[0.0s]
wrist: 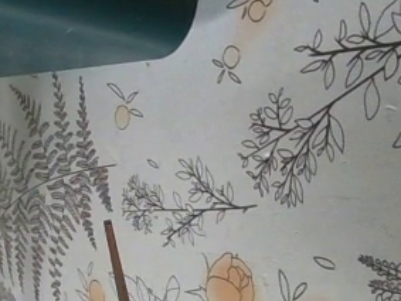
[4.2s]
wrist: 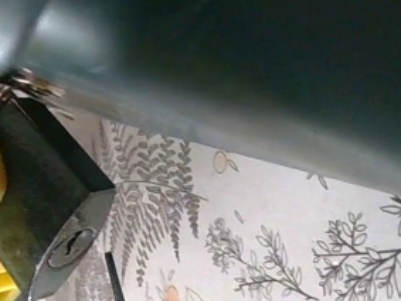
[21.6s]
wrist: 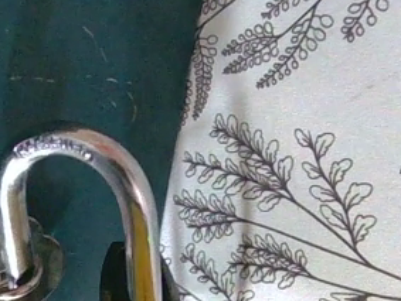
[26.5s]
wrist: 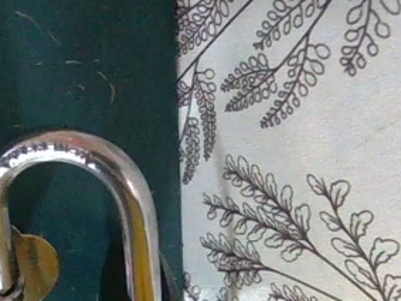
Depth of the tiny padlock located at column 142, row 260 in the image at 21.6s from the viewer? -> 0.079 m.
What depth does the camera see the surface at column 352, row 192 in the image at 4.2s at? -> 0.137 m.
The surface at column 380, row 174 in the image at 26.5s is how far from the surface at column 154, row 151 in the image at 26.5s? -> 0.042 m.
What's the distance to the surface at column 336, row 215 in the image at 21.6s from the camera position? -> 0.102 m.
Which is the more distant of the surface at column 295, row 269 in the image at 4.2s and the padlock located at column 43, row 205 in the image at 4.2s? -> The surface at column 295, row 269 in the image at 4.2s.
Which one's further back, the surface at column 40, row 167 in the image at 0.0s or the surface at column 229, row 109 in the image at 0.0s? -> The surface at column 40, row 167 in the image at 0.0s.
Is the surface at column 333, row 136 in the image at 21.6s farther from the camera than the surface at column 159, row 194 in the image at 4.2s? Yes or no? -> No.
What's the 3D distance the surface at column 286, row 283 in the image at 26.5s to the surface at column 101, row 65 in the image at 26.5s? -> 0.050 m.
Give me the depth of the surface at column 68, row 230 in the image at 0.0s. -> 0.210 m.
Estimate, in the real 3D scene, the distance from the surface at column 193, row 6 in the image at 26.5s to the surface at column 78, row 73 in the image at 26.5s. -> 0.024 m.
